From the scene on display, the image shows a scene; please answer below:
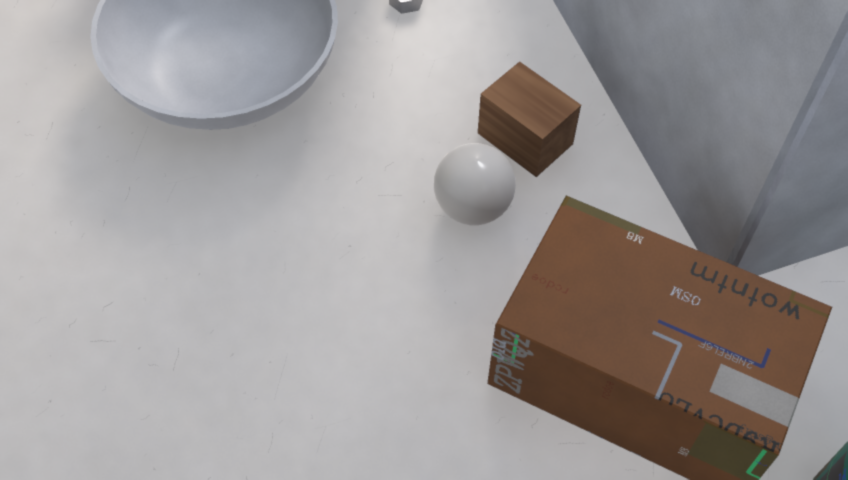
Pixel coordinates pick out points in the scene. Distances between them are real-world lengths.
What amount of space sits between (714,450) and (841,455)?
51mm

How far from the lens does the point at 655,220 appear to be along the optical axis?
1.878 ft

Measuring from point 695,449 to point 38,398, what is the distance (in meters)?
0.309

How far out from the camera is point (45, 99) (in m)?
0.614

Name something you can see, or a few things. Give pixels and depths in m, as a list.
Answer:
- bowl (212, 56): 0.626 m
- block (528, 118): 0.564 m

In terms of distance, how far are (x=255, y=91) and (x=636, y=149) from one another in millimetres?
218

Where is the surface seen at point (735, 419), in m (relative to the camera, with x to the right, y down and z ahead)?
(0.129, 0.074, 0.444)

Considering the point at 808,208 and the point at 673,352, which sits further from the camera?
the point at 808,208

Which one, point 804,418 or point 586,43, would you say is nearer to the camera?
point 804,418

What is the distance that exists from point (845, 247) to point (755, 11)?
7.01 inches

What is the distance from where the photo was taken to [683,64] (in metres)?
0.517

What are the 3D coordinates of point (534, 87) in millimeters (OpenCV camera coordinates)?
(59, -82, 575)

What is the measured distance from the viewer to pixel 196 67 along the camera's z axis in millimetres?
622

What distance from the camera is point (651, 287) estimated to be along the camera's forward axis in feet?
1.566

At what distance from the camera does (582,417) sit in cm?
49.9

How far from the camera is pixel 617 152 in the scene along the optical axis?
1.956 feet

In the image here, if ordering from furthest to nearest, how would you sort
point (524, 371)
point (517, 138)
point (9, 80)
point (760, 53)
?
point (9, 80) → point (517, 138) → point (524, 371) → point (760, 53)

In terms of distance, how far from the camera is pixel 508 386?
511 millimetres
